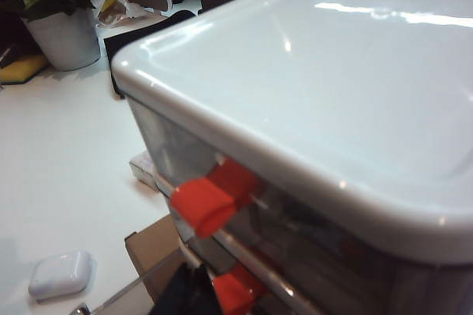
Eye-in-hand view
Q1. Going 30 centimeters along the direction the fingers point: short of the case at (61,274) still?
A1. nope

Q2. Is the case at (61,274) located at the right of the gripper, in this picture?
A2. nope

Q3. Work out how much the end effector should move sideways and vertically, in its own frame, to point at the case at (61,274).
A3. left by 15.4 centimeters, down by 20.7 centimeters

